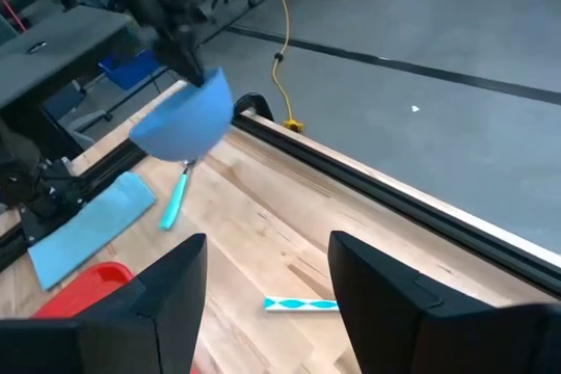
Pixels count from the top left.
If the image is split into two equal columns numbered 0 and 1 from the left, which holds the blue bowl seen at (x=183, y=128), column 1 or column 0? column 0
Suppose the left side of the image were blacked out. Would the part of the blue bowl seen at (x=183, y=128) be hidden? yes
